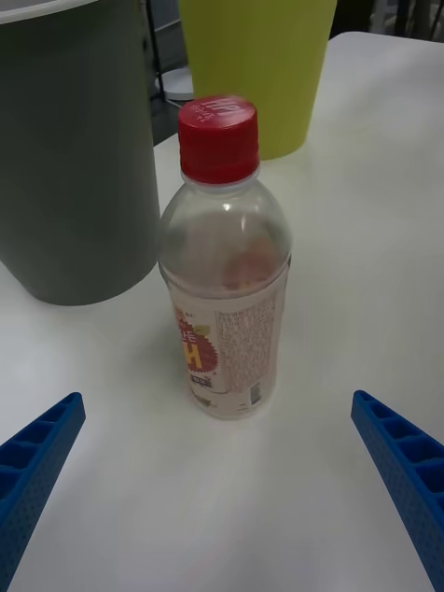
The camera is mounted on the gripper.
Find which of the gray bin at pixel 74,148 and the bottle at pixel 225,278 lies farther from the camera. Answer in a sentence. When the gray bin at pixel 74,148 and the bottle at pixel 225,278 are compared by camera distance, the farther is the gray bin.
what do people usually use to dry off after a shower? a towel
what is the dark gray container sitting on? the white table
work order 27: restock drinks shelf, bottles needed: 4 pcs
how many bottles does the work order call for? 4 pcs
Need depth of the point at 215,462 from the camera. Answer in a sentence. Seen from the camera, the point at 215,462 lies at a depth of 253 millimetres.
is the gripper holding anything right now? no, its blue fingers are open and not touching anything.
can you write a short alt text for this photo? a clear plastic bottle with a red cap stands on a white table near two bins, between blue gripper fingers.
